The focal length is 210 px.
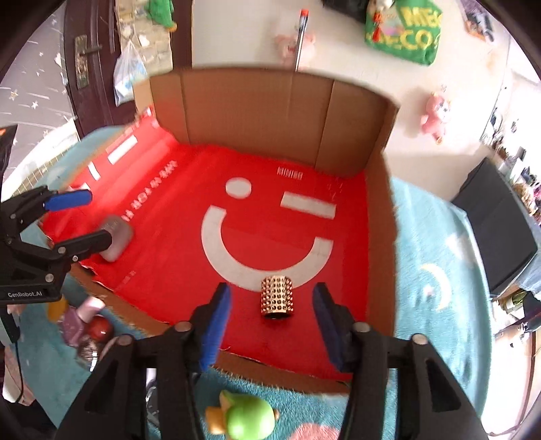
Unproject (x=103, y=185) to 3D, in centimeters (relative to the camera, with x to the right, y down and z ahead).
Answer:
(-23.2, -6.8, 21.1)

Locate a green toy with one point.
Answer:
(249,418)

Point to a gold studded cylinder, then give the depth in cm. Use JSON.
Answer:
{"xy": [277, 297], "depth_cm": 14.9}

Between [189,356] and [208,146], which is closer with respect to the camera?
[189,356]

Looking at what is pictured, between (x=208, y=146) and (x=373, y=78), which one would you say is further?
(x=373, y=78)

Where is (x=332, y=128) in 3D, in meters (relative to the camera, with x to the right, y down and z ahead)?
(0.077, -0.133, 0.226)

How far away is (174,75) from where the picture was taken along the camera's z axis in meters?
0.21

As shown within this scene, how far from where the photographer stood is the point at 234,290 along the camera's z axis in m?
0.17

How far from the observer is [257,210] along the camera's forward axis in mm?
232

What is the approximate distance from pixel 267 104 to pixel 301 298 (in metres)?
0.23

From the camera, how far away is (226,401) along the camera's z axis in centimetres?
10.2

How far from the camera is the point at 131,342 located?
61 mm

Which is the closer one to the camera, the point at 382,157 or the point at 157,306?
the point at 157,306

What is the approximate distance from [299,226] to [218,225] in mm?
86

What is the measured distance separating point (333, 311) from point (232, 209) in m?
0.17

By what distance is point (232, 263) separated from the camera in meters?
0.19

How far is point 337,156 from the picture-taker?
0.26 meters

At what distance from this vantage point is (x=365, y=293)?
0.15 metres

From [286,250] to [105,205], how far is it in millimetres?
241
